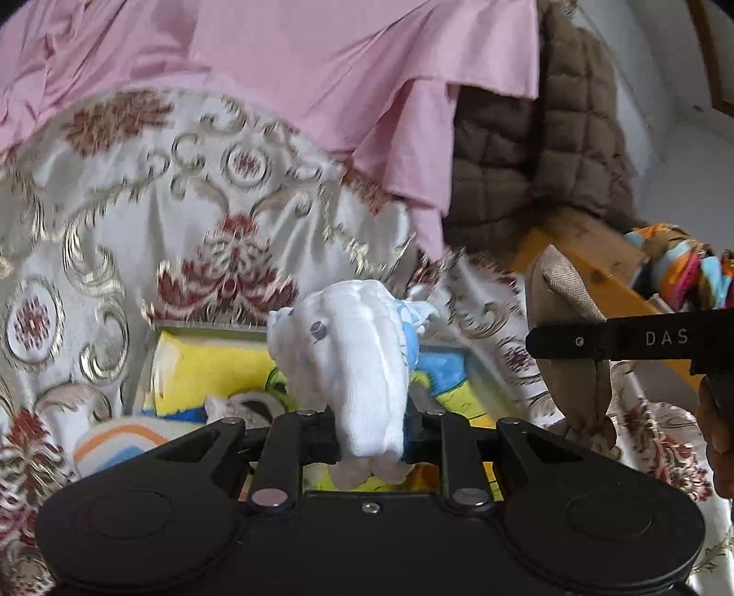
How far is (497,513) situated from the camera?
0.180 feet

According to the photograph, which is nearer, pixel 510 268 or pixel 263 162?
pixel 263 162

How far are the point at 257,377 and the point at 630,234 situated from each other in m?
0.648

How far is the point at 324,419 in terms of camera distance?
10.6cm

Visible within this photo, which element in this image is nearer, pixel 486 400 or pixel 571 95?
pixel 486 400

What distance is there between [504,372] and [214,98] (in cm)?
54.1

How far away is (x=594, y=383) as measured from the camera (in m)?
0.201

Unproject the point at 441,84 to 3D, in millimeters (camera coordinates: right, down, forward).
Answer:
(123, -413, 498)

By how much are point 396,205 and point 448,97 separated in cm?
24.6

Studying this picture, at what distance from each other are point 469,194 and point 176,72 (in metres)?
0.557

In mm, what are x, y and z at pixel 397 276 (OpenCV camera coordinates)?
(36, -56, 470)

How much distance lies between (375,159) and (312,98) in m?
0.239

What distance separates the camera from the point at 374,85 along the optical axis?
63.6cm

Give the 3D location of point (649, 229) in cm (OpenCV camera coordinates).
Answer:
(51.5, -16.2, 46.6)

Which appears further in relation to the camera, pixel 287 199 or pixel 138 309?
pixel 287 199

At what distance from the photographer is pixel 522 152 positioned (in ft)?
1.856

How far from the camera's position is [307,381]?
13.7 centimetres

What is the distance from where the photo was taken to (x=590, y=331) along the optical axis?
18.8cm

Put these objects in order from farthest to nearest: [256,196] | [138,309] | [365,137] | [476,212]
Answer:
[365,137] > [476,212] > [256,196] > [138,309]

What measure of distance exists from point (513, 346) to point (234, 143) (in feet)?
1.422

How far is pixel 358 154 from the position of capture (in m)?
0.648

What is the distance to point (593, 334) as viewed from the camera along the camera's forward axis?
7.34 inches

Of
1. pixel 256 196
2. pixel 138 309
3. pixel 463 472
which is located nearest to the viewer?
pixel 463 472
